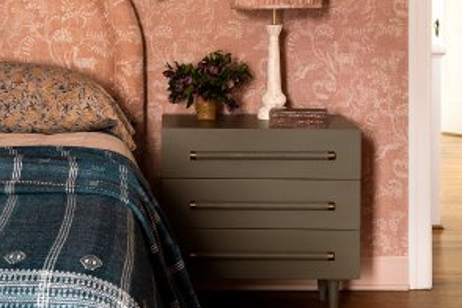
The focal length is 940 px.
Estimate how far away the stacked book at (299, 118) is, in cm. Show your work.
Edge pixels: (269, 117), (328, 118)
Physical size ≈ 21.2 cm
Size in pixels = √((328 - 269)² + (118 - 117)²) = 59 px
Depth = focal length × physical size / size in pixels = 940 × 21.2 / 59 = 337.8 cm
